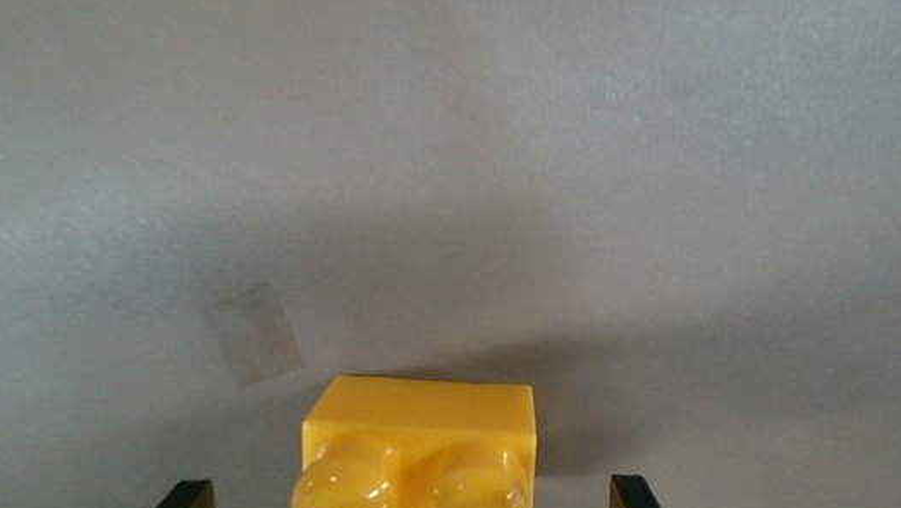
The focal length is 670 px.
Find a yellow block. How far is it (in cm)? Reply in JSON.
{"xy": [430, 458], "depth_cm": 17.4}
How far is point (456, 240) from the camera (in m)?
0.204
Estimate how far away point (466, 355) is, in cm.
20.8
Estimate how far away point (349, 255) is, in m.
0.206
